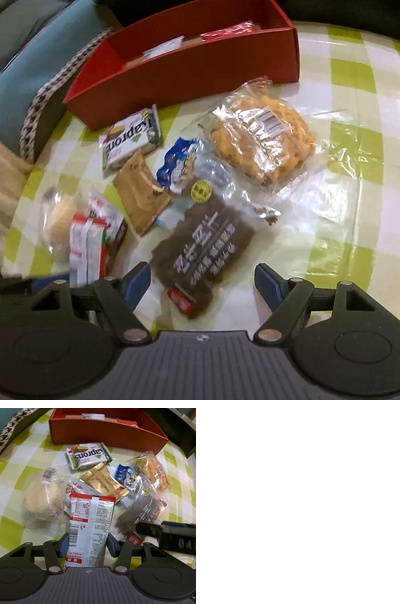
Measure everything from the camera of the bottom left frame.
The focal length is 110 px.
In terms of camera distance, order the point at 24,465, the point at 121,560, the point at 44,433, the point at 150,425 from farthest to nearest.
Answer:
1. the point at 150,425
2. the point at 44,433
3. the point at 24,465
4. the point at 121,560

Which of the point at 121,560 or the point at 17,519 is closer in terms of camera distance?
the point at 121,560

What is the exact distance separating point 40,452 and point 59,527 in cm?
16.9

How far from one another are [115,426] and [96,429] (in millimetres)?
40

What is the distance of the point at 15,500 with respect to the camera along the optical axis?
0.540ft

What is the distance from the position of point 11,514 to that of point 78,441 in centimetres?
20.5

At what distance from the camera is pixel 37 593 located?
3.4cm

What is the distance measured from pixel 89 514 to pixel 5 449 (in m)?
0.271

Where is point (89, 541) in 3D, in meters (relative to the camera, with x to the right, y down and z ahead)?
(-0.010, 0.045, 0.137)

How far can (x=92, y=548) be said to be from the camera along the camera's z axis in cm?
13.6

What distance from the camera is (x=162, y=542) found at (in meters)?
0.095

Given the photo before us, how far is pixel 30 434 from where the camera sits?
0.216 metres

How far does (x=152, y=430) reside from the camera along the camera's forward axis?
0.256m

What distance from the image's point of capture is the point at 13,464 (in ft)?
0.600

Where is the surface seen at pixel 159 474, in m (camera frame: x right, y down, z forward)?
(0.131, -0.067, 0.206)

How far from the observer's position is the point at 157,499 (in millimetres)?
189

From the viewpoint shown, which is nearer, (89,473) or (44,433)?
(89,473)

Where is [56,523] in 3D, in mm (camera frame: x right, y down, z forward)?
(-66, 27, 171)

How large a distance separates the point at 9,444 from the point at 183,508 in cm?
48.4

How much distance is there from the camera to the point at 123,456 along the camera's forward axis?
9.56 inches

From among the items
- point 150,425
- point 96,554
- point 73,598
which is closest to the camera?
point 73,598

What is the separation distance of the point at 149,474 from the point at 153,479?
0.014m

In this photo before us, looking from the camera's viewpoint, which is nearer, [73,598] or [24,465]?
[73,598]
